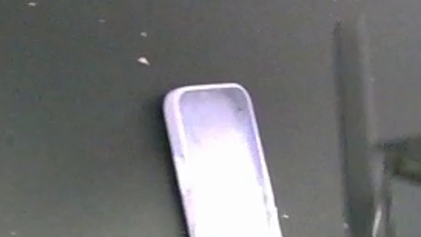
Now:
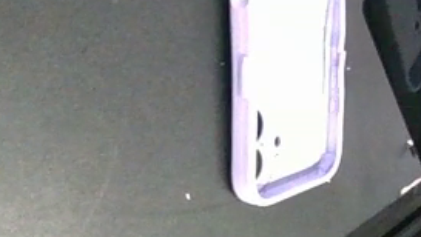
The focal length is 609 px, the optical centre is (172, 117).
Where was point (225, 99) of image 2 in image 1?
out of view
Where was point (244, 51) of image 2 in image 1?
[194, 222]
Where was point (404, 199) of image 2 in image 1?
out of view
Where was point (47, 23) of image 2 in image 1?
[63, 230]
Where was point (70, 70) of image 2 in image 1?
out of view
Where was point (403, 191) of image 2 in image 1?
out of view
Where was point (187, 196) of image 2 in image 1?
out of view
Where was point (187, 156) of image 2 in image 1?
out of view
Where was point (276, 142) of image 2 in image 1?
out of view
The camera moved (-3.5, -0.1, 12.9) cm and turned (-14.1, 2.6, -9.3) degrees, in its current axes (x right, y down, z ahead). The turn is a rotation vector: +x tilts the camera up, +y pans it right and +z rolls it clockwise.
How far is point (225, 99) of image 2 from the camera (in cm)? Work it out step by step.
Same point in image 1: out of view, so can't triangulate
Depth ≈ 25.4 cm
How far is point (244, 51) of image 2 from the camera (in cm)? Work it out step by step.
Same point in image 1: (194, 222)
Lens distortion: small
Without the rotation = (194, 222) rotated by (14.1, -2.6, 9.3) degrees = (161, 72)
Parallax in x = 161 - 244 = -83 px
Pixels from centre = 161 - 172 = -11 px
Depth = (focal length * move right - pixels from centre * move ahead) / parallax = (609 * (-3.5) - (-11) * 12.9) / (-83) = (-2131.5 - (-141.9)) / (-83) = -1989.6 / (-83) = 24.0 cm
